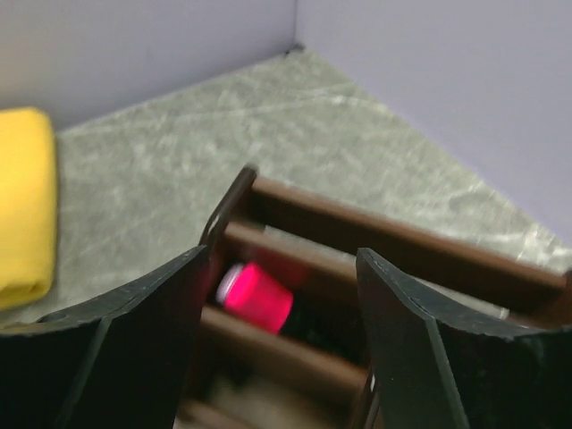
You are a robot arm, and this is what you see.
### Can you see whether pixel [52, 162] or pixel [410, 320] is farther from the camera? Use a full sentence.
Of pixel [52, 162] and pixel [410, 320], the one with the larger depth is pixel [52, 162].

### Measure pixel [550, 164] to pixel [174, 282], straight line. Measure in mm. Use a full sentence.
Pixel [550, 164] and pixel [174, 282] sit about 360 mm from each other.

### What is the distance between the camera and pixel [550, 164] (mm)? Use a full sentence.
The estimated depth of pixel [550, 164] from the camera is 328 mm.

### Tell me the distance from the camera to pixel [134, 88]. Measure in mm. Use a full sentence.
Pixel [134, 88] appears at a camera distance of 500 mm.

